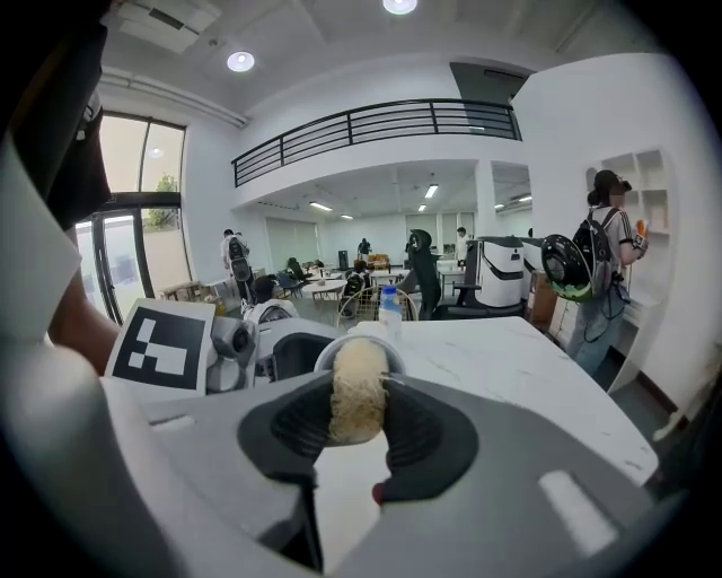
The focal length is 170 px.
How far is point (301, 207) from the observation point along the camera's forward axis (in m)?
5.05

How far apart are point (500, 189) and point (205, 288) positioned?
23.927 feet

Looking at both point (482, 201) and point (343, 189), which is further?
point (343, 189)

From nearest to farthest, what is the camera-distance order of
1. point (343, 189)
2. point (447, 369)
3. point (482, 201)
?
point (447, 369)
point (482, 201)
point (343, 189)

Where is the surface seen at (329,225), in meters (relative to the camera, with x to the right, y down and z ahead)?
(-1.195, -2.353, 5.952)

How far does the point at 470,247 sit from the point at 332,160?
264.6 centimetres

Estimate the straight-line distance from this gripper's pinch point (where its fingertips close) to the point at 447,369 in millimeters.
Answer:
393

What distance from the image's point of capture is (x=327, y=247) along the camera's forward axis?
6.17 metres

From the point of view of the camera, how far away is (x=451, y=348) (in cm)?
46.8

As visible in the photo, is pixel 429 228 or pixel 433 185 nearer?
pixel 433 185

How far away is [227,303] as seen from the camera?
10.043 feet

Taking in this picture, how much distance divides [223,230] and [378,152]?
3.68 metres

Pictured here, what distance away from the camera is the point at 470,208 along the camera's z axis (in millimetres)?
4979

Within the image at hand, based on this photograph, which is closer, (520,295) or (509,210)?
(520,295)

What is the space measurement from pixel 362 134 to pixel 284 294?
4211 mm

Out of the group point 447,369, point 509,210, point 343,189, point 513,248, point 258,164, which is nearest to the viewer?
point 447,369

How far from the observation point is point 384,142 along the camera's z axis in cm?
227.3

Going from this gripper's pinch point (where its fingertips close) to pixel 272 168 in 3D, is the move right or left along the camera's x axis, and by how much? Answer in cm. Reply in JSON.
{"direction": "left", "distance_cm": 191.7}

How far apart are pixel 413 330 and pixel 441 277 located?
266.4cm

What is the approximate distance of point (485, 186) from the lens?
2126 mm

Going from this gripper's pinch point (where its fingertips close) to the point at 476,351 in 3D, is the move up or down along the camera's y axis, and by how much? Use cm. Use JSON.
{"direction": "down", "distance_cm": 13.0}

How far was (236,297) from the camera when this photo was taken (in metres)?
3.30

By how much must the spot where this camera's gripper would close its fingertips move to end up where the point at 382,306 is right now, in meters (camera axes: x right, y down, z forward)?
(0.064, -0.005, 0.369)

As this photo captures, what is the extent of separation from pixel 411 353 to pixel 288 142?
425.9cm

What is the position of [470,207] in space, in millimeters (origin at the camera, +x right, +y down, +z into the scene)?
(3747, -2851, 4981)

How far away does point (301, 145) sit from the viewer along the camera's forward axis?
267.9 cm

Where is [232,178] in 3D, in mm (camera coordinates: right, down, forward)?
(-3193, -2726, 3153)
